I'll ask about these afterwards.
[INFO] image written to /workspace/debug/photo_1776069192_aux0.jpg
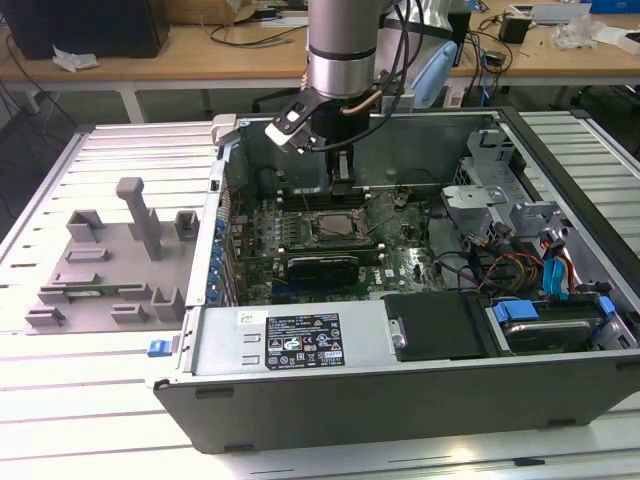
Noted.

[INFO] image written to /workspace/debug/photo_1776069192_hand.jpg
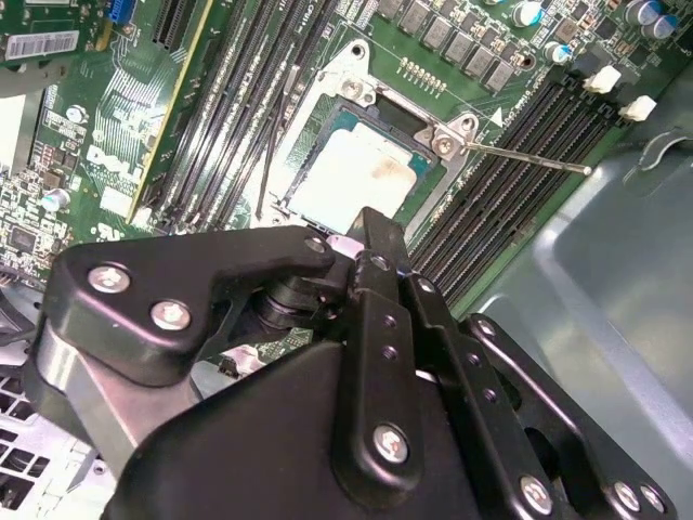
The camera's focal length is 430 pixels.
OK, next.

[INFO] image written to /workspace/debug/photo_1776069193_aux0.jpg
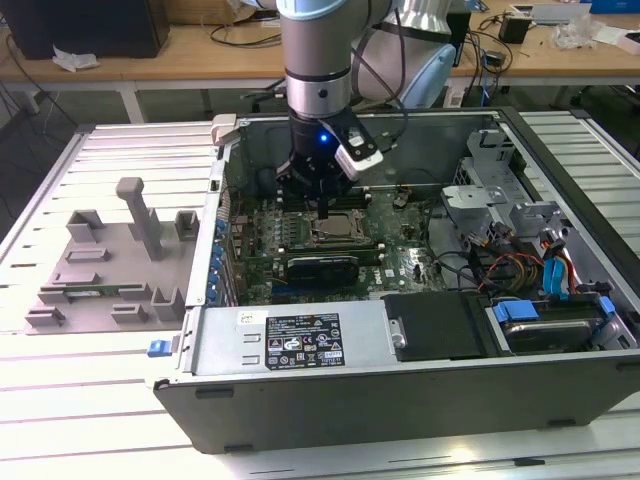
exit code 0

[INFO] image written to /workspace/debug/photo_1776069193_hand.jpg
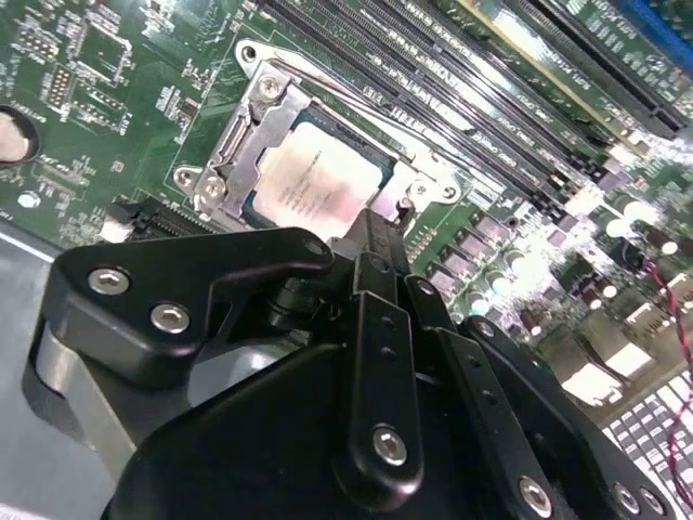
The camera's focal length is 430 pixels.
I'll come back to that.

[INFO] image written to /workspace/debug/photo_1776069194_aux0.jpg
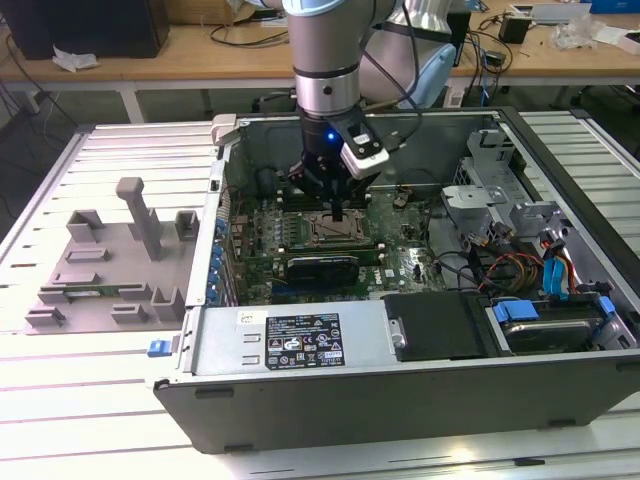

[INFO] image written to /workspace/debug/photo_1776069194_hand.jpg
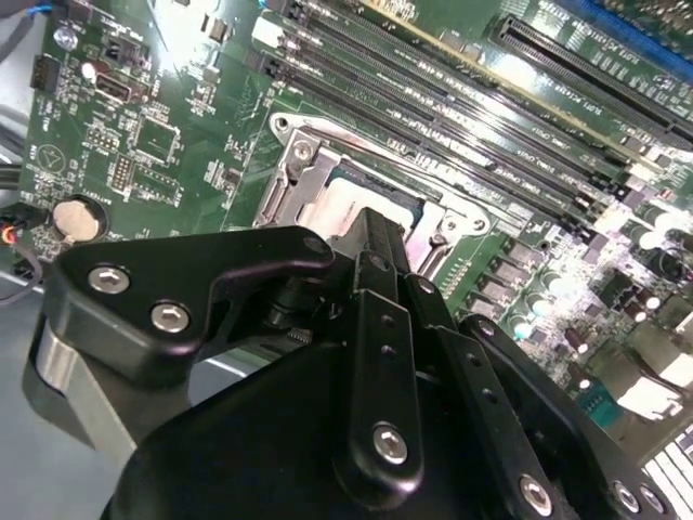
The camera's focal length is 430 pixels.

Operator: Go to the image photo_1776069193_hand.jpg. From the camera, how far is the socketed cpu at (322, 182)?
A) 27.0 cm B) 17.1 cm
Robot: B
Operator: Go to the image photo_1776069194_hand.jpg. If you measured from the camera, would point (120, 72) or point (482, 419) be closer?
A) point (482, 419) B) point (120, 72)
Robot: A
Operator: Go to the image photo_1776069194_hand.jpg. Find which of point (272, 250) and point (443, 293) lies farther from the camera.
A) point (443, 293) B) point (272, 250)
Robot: A
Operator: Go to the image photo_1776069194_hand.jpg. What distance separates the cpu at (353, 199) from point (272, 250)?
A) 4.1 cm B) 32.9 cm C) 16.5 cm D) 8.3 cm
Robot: D
